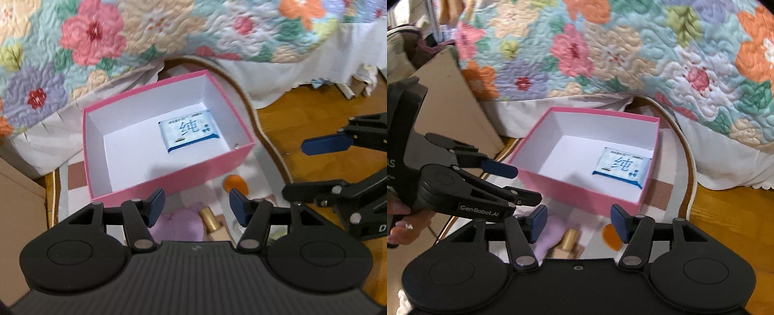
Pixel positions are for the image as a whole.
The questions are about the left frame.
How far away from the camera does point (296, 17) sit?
0.237m

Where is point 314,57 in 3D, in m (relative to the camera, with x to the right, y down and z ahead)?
(0.373, -0.288, 0.418)

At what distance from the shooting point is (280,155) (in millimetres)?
406

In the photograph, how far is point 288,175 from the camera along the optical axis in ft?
1.225

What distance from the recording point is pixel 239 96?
1.387 feet

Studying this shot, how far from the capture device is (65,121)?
33.4 cm

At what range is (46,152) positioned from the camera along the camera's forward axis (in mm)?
324

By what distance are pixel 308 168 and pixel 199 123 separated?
298 millimetres

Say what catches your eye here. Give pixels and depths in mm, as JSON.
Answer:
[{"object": "flowered quilt", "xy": [145, 36], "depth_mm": 278}, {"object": "pink box", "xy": [169, 176], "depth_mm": 258}, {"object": "wooden floor", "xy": [302, 116], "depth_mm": 477}, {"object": "lilac cloth", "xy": [179, 223], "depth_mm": 300}, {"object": "gold tube", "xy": [210, 219], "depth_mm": 301}]

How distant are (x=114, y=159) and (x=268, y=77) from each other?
0.407 meters

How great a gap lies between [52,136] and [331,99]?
90.7 cm

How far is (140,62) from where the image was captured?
34.8 cm

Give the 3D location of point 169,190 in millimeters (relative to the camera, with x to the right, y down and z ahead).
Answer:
(-46, 74, 317)

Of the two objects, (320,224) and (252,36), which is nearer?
(320,224)

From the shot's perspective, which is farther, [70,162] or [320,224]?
[70,162]

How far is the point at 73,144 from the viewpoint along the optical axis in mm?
370

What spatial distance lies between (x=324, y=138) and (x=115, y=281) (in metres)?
0.196

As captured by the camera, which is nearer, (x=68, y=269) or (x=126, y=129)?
(x=68, y=269)
